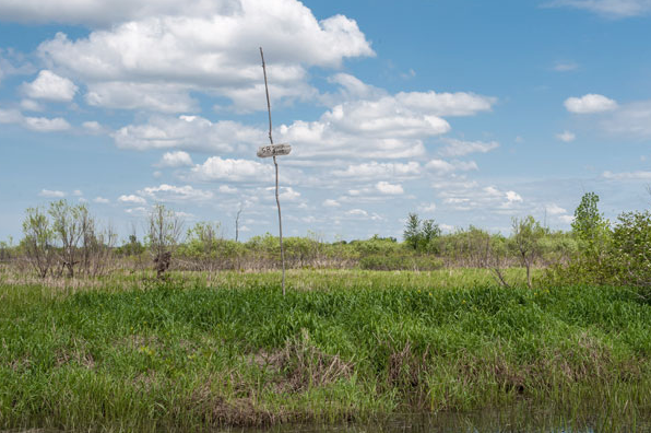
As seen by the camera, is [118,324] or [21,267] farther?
[21,267]

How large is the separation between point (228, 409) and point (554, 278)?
13.2 meters

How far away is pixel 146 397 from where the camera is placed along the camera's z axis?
6.80 metres

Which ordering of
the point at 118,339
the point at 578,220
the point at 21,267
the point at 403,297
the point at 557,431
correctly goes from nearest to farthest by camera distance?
the point at 557,431 → the point at 118,339 → the point at 403,297 → the point at 21,267 → the point at 578,220

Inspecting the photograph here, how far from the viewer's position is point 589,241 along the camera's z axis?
16.3 m

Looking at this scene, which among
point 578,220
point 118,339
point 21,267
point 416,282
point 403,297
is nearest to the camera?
point 118,339

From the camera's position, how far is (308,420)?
267 inches

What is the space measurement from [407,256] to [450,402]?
3370cm

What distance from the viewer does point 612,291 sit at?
42.7 ft

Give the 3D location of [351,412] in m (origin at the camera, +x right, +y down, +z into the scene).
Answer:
(0.33, 2.49, 6.73)

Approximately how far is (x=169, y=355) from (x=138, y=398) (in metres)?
1.67

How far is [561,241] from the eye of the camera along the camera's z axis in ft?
155

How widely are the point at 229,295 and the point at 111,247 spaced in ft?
44.2

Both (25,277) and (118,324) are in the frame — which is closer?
(118,324)

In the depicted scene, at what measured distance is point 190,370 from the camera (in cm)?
765

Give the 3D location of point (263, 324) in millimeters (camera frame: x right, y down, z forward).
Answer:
(-1120, 1961, 9713)

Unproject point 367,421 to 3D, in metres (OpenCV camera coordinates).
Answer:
(0.52, 2.54, 6.58)

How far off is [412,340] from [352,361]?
1.13 meters

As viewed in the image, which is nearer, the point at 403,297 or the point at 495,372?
the point at 495,372

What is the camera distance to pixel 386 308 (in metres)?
11.1

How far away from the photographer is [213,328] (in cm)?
994

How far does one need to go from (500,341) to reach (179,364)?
534 centimetres

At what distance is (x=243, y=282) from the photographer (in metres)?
20.3
